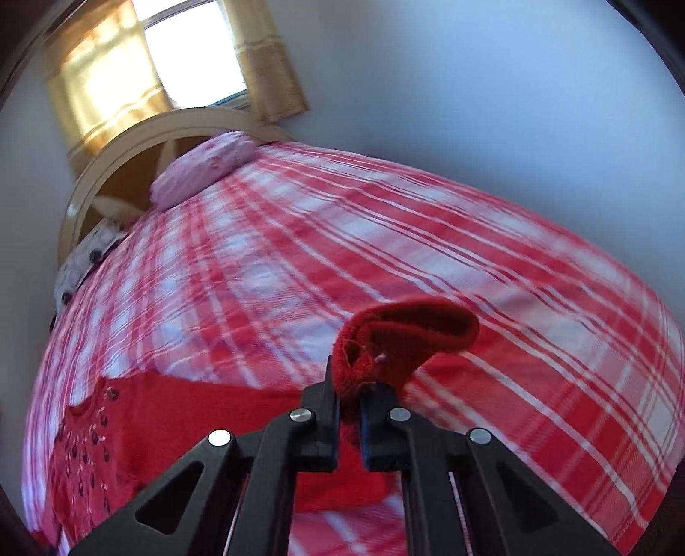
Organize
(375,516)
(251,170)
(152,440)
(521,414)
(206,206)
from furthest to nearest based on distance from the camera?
(251,170)
(206,206)
(152,440)
(521,414)
(375,516)

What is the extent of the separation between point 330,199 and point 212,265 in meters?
0.264

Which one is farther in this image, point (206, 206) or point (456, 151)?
point (456, 151)

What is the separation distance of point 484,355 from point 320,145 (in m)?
1.795

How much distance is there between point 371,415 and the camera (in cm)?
8.0

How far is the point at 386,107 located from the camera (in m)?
1.320

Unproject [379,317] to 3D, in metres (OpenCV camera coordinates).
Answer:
(0.016, 0.011, 0.125)

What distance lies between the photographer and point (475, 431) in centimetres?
6.6

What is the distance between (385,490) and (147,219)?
1.415 m

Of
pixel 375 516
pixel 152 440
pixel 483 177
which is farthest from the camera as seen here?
pixel 483 177

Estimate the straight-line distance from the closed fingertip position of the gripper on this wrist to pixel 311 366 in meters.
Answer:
0.130

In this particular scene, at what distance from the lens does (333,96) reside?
1.436 meters

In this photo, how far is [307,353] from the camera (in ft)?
0.860

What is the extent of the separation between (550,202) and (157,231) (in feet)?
5.221

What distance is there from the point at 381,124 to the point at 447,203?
4.714ft

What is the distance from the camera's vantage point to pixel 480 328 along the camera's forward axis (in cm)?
22.2

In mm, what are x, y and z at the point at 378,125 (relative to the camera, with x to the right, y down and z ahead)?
(217, -1133, 1492)

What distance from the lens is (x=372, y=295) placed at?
11.52 inches

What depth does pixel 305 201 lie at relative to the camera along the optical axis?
532 millimetres

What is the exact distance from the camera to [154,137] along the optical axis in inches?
40.01

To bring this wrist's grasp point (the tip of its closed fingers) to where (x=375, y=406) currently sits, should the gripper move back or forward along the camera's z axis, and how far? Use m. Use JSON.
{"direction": "back", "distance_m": 0.045}

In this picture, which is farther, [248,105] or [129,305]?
[248,105]

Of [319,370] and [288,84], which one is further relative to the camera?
[288,84]

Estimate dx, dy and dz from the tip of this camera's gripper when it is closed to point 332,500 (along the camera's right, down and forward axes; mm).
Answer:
(-10, 112, 17)

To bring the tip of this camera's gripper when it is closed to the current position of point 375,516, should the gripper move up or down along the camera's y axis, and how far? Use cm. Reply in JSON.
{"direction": "down", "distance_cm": 11.6}

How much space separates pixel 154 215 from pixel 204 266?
0.891 metres

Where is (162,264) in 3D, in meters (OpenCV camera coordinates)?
(-0.463, -0.077, 0.541)
